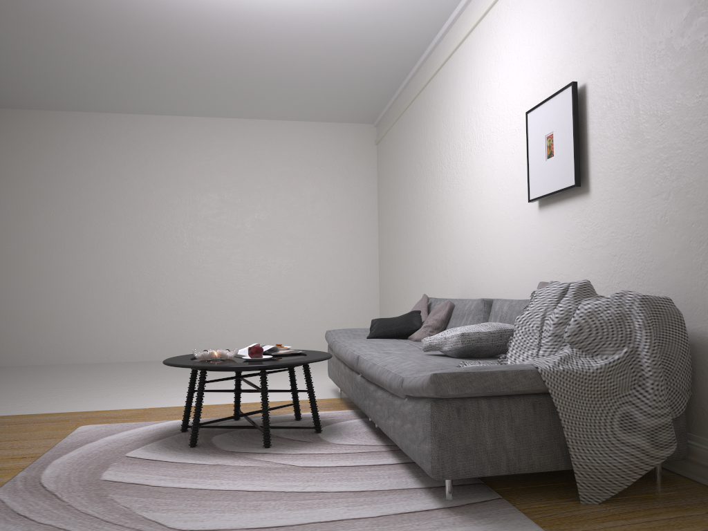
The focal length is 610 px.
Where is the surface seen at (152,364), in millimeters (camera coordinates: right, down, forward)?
(-2773, 1201, 7517)

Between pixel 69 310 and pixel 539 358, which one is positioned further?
pixel 69 310

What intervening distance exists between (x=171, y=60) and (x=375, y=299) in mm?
4020

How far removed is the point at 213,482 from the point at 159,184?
6204mm

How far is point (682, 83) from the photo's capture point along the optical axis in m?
2.58

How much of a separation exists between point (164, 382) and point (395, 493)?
13.2ft

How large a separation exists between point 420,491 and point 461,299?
7.02 feet

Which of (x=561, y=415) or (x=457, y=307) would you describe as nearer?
(x=561, y=415)

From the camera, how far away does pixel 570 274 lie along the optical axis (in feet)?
11.4

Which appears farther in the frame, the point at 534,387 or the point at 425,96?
the point at 425,96

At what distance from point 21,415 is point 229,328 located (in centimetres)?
394

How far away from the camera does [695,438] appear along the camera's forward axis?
250cm

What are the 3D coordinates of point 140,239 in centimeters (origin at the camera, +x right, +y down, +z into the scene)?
(-309, -34, 794)

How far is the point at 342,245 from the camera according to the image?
27.8 ft

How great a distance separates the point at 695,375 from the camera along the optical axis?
8.25ft

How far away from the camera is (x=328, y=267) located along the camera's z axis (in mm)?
8432

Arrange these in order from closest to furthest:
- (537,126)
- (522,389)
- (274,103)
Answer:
(522,389), (537,126), (274,103)

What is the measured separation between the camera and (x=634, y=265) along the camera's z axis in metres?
2.91

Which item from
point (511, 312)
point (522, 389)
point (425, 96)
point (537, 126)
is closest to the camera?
point (522, 389)

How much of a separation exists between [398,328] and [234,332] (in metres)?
4.20

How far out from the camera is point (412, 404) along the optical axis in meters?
2.46

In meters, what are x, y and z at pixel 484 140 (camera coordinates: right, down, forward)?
(0.82, -0.97, 4.74)

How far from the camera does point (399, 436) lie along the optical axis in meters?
2.67
